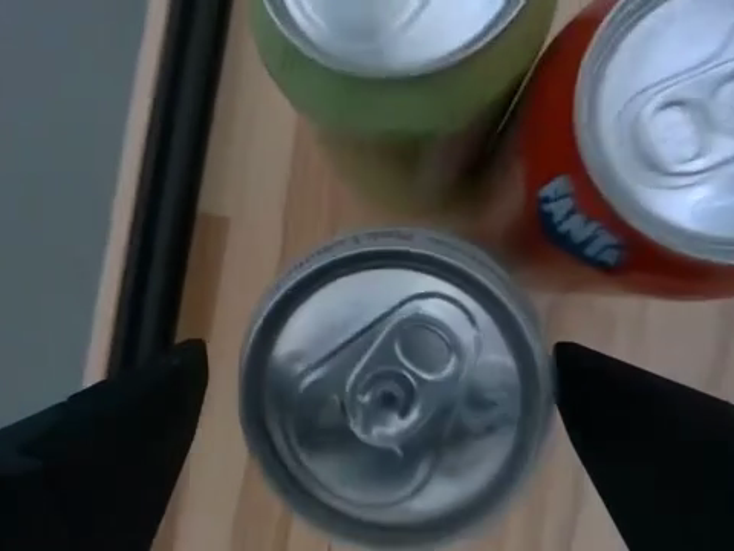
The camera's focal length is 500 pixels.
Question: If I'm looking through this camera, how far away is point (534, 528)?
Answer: About 199 millimeters.

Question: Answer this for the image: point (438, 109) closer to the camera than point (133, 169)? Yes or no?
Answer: Yes.

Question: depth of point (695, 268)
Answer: About 88 millimeters.

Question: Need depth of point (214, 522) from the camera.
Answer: About 211 millimeters.

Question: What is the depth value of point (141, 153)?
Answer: About 204 millimeters.

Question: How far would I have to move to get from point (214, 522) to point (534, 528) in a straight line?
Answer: About 134 millimeters.

